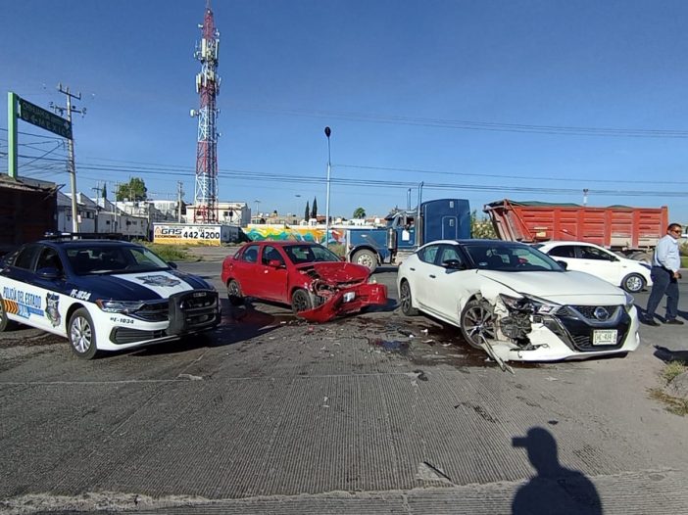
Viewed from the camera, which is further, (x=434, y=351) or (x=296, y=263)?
(x=296, y=263)

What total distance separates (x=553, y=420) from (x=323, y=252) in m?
6.38

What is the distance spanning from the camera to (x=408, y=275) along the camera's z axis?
8.87 metres

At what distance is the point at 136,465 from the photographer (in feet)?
10.5

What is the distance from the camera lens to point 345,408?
417 cm

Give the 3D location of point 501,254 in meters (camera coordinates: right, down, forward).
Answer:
(2.44, -0.05, 7.03)

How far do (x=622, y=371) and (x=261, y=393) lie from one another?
420cm

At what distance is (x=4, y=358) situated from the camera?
19.4ft

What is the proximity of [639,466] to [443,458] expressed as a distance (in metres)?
1.38

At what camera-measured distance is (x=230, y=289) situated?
10477 mm

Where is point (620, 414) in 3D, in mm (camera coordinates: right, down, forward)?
(2527, 1436, 4133)

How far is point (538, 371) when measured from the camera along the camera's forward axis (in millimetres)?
5320

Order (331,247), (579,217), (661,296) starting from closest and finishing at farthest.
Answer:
(661,296)
(579,217)
(331,247)

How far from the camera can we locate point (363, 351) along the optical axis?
20.6ft

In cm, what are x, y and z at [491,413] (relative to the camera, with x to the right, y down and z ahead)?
(133, 141, 409)

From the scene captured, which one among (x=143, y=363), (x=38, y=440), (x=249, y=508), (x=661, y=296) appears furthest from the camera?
(x=661, y=296)

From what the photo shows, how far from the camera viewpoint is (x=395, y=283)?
1446 cm

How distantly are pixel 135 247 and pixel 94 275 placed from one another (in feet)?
4.00

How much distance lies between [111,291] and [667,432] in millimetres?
6049

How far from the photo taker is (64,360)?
229 inches

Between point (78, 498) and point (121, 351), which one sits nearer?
point (78, 498)

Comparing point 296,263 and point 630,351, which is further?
point 296,263

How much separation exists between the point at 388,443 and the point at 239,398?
166cm
